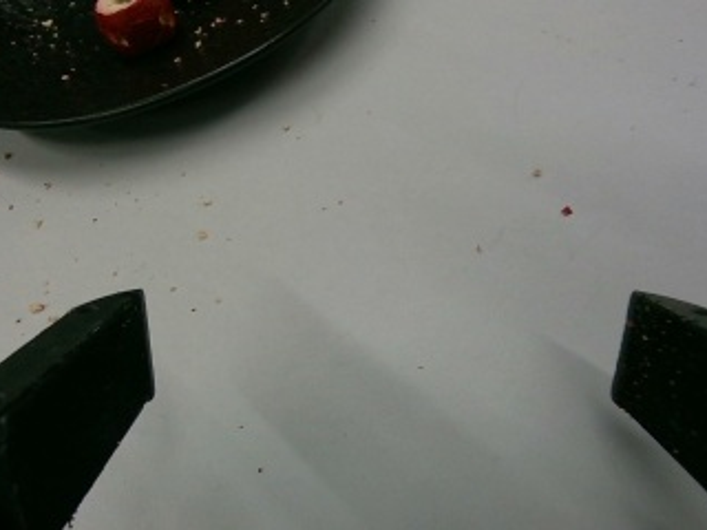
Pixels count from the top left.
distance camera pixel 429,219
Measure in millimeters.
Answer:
approx. 138 millimeters
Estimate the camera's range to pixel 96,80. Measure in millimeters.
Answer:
approx. 185 millimeters
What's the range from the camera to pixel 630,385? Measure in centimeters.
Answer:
approx. 8.1 centimeters
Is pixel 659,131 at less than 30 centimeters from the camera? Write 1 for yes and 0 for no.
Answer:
1
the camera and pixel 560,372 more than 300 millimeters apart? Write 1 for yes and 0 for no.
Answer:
0
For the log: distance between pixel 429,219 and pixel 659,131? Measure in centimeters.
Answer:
approx. 7.2 centimeters
